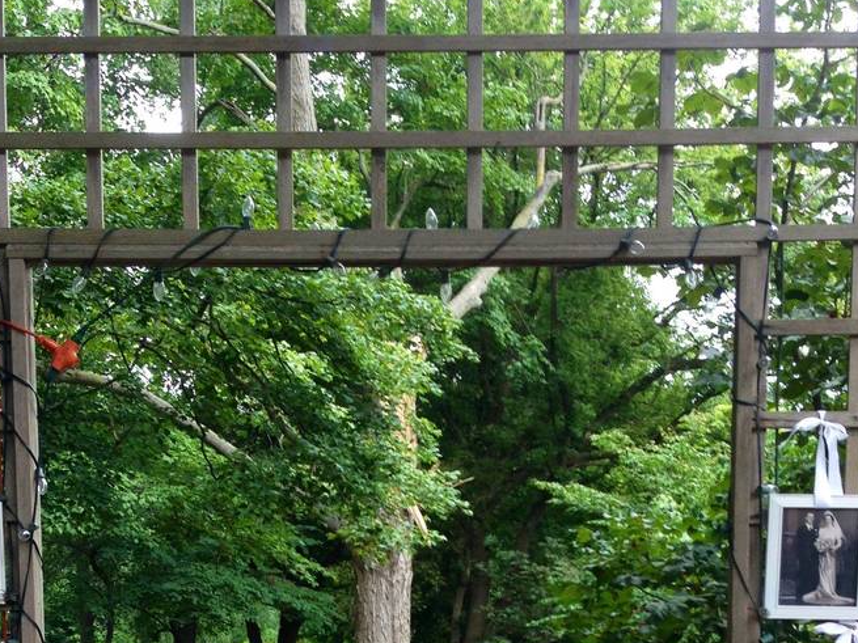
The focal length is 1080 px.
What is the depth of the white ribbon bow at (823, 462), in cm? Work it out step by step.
Edges: (814, 415), (842, 495)
Physical size ≈ 21.1 cm
Apparent size = √((842 - 814)² + (495 - 415)²) = 85 px
Distance from the camera = focal length × physical size / apparent size = 1080 × 21.1 / 85 = 268.1 cm
